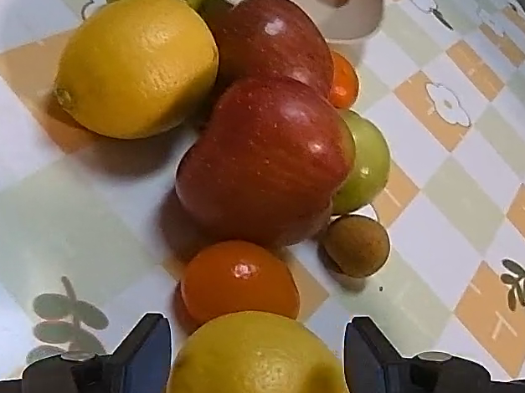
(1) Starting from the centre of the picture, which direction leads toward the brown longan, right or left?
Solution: right
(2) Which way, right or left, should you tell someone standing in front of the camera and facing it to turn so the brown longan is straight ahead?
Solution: left
